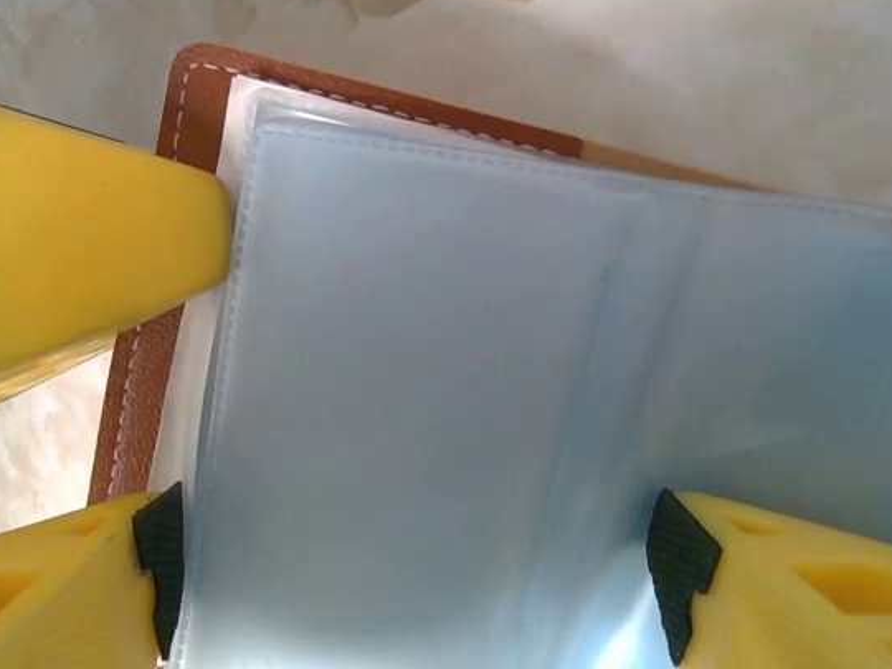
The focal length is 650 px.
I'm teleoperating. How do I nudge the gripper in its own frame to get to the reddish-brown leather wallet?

Left 41mm; up 41mm; forward 52mm.

